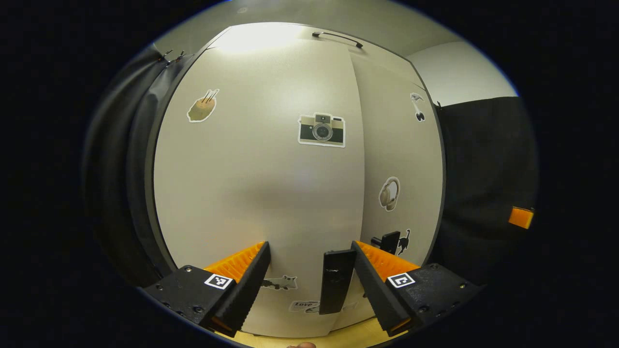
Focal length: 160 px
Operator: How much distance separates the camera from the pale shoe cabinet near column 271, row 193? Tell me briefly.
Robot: 150 mm or so.
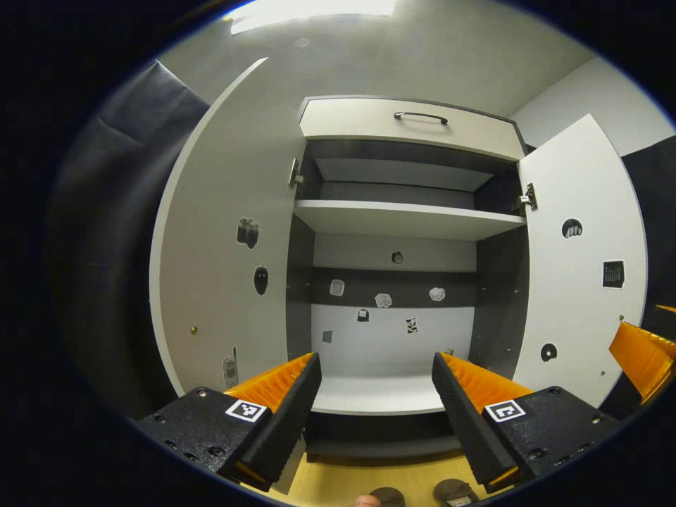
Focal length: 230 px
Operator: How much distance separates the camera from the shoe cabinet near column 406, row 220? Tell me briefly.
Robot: 428 mm or so.
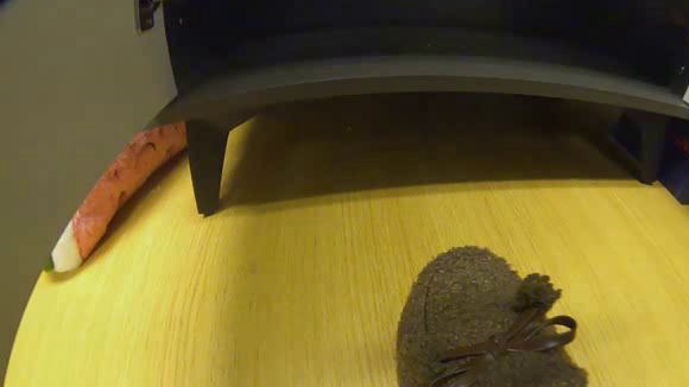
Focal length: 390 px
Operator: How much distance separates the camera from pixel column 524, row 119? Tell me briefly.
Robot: 475 mm or so.
